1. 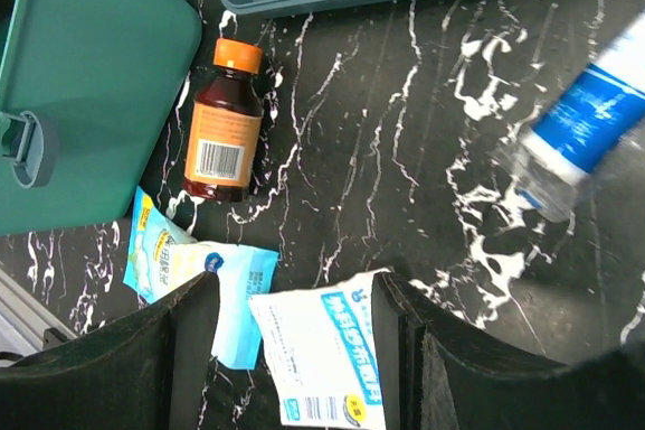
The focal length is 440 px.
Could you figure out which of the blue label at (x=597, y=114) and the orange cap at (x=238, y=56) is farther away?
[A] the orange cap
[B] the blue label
A
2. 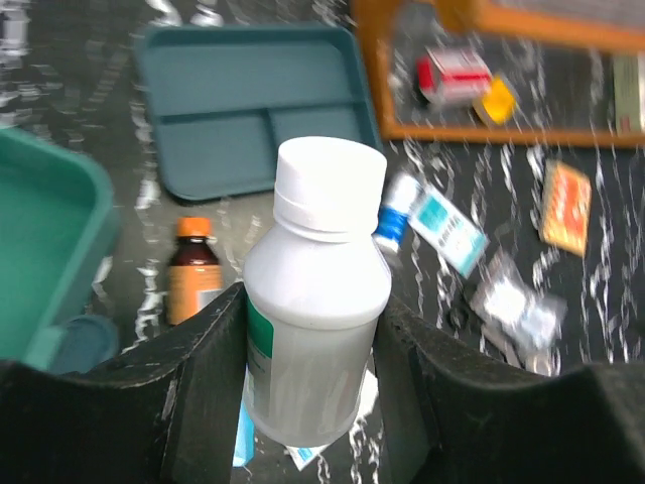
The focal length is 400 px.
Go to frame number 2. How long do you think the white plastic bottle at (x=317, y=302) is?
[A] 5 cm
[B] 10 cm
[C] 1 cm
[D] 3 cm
B
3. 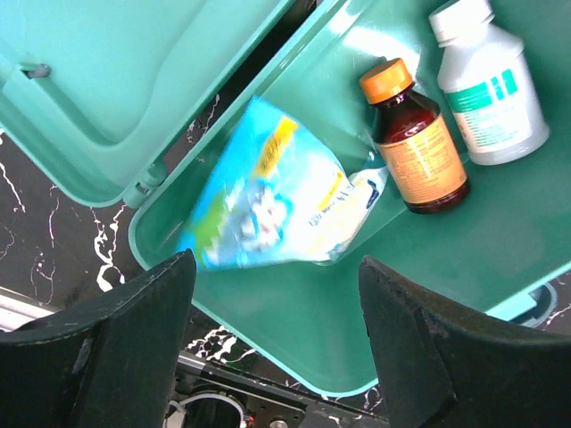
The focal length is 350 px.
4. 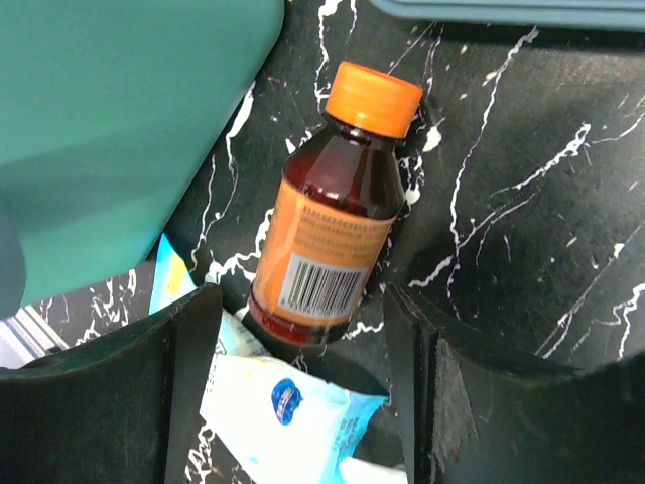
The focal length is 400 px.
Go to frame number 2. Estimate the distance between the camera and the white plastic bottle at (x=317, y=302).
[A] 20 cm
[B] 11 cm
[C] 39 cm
B
